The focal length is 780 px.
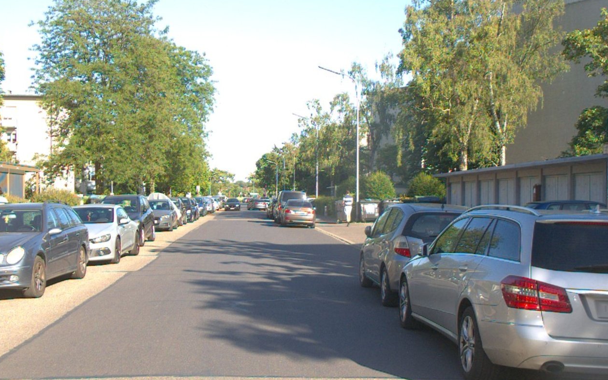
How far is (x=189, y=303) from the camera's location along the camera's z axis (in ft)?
36.9

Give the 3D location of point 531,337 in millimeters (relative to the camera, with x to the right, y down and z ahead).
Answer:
(1689, 1044, 5907)

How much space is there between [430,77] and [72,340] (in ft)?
135

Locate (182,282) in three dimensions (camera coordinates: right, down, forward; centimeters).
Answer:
(-225, 163, 1432)

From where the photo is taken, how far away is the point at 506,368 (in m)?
6.62

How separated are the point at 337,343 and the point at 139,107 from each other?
58265 millimetres

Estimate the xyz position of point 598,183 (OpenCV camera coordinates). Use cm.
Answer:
(998, -21, 2715)

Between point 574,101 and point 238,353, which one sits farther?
point 574,101

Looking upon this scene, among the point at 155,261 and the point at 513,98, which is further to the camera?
the point at 513,98

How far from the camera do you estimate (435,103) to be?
4894cm

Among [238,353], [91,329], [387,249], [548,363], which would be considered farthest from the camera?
[387,249]

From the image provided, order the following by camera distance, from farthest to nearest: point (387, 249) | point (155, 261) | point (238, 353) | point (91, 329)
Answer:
point (155, 261) > point (387, 249) > point (91, 329) > point (238, 353)

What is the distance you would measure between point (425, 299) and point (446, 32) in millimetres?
46186

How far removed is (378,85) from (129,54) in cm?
2174

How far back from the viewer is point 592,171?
27639 millimetres

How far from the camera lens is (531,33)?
52.9 meters

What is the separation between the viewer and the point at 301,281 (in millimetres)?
14776

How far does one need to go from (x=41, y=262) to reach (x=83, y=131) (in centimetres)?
4883

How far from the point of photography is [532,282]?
6.10 metres

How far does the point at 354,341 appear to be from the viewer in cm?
869

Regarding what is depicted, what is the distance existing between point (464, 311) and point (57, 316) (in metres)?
5.72

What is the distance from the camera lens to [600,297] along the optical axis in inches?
237

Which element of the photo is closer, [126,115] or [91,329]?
[91,329]
